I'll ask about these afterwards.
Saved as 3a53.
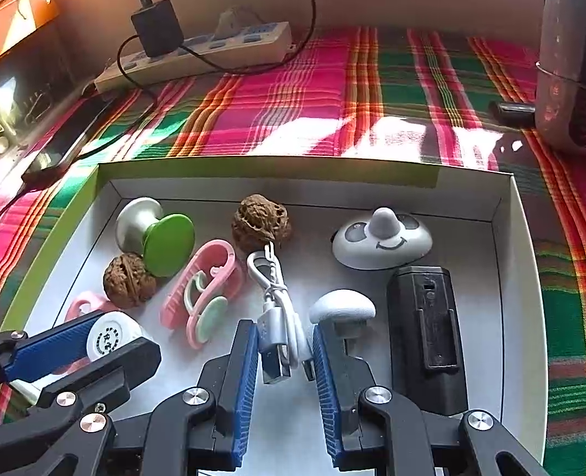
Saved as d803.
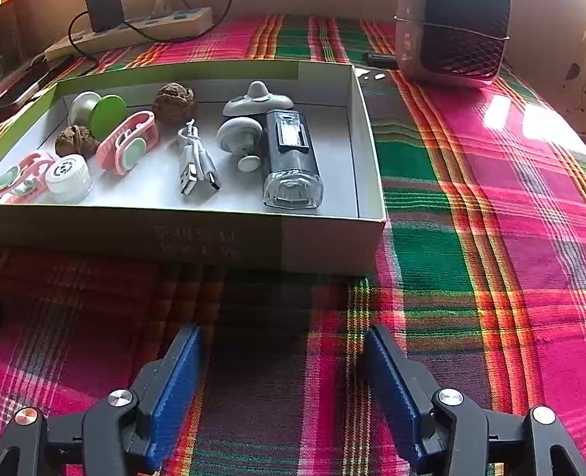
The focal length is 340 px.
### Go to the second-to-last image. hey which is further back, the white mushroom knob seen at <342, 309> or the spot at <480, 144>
spot at <480, 144>

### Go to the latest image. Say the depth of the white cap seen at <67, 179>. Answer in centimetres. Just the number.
15.3

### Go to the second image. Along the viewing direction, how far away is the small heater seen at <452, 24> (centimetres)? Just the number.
22.7

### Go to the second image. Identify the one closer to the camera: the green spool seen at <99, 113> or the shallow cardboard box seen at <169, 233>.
shallow cardboard box

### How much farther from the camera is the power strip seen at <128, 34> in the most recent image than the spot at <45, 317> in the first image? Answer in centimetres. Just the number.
19.6

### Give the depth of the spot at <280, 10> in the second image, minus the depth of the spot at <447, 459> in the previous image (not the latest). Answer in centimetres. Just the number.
37.6

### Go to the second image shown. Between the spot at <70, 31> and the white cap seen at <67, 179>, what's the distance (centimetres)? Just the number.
36.0

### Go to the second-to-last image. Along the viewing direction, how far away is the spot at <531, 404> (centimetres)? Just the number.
8.4

